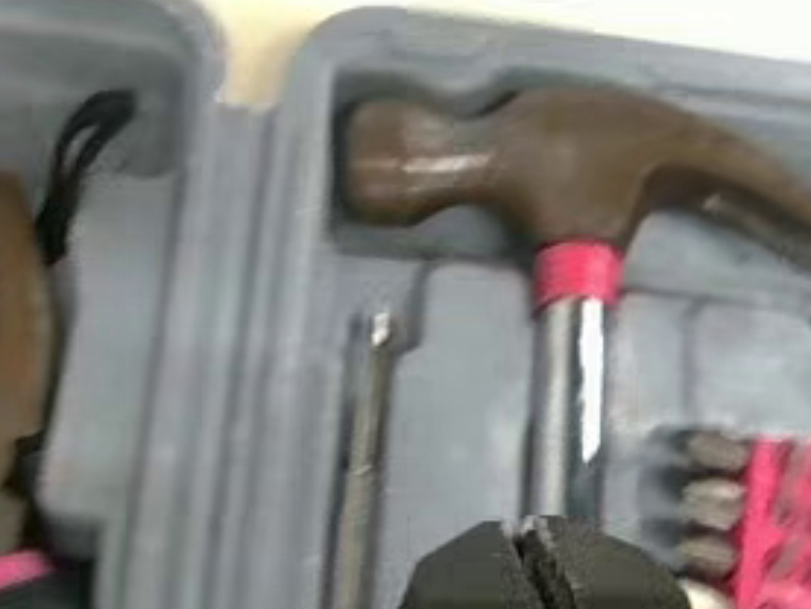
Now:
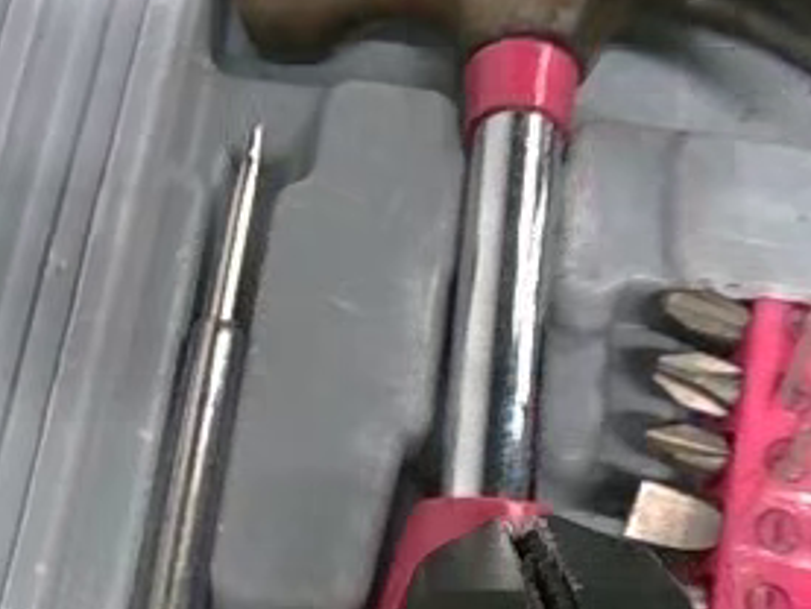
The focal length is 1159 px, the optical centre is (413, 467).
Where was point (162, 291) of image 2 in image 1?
[316, 447]
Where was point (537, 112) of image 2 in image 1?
[591, 299]
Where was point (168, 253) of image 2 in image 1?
[318, 415]
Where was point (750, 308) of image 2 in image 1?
[750, 449]
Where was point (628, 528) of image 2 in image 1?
out of view
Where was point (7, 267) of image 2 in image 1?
[200, 433]
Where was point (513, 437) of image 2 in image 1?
hidden
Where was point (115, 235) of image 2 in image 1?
[280, 405]
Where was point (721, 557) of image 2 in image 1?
out of view
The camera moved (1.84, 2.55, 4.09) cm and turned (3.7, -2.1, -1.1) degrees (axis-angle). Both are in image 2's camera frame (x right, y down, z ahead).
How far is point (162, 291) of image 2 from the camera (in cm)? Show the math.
Match in image 1: (316, 447)
Lens distortion: small
Corrected for the turn = (316, 447) rotated by (-3.7, 2.1, 1.1) degrees = (358, 520)
Parallax in y = 520 - 291 = 229 px
Pixels from centre = 520 - 467 = 53 px
Depth = (focal length * move down - pixels from centre * move ahead) / parallax = (1159 * 2.55 - 53 * 4.09) / 229 = (2955.45 - 216.77) / 229 = 2738.68 / 229 = 12.0 cm
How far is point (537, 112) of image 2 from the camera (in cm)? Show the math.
Match in image 1: (591, 299)
Lens distortion: small
Corrected for the turn = (591, 299) rotated by (-3.7, 2.1, 1.1) degrees = (636, 378)
Parallax in y = 378 - 112 = 266 px
Pixels from centre = 378 - 467 = -89 px
Depth = (focal length * move down - pixels from centre * move ahead) / parallax = (1159 * 2.55 - (-89) * 4.09) / 266 = (2955.45 - (-364.01)) / 266 = 3319.46 / 266 = 12.5 cm
